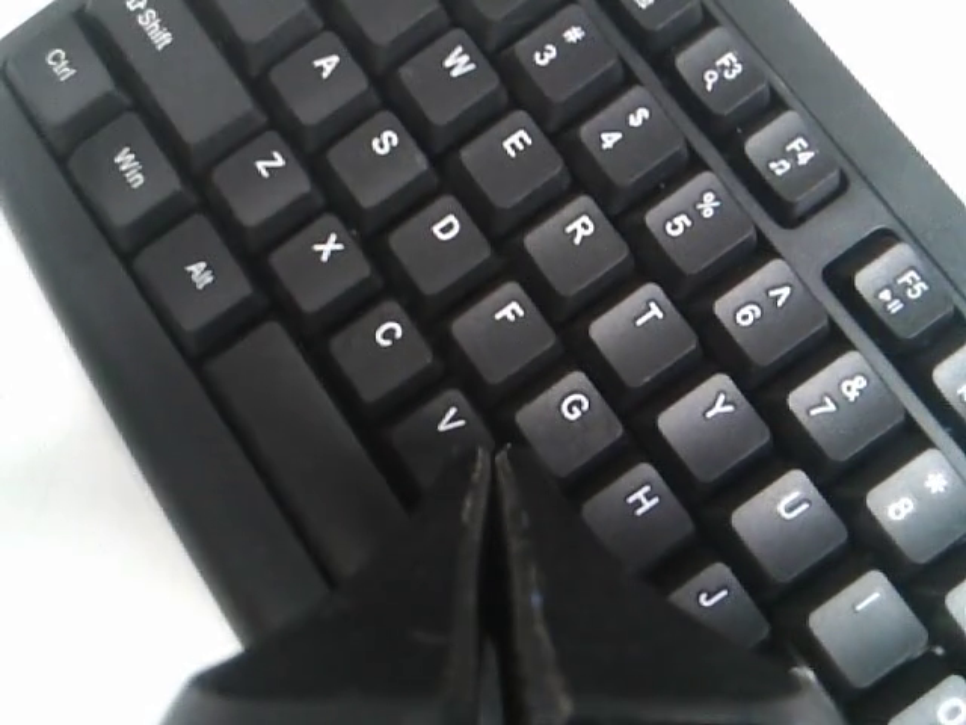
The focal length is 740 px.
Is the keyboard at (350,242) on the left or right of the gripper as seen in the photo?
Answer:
Hmm, left.
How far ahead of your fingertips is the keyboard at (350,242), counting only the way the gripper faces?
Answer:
I'd say 2.8 cm.
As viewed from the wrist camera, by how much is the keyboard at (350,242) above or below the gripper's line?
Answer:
Around 4.3 cm up, I think.
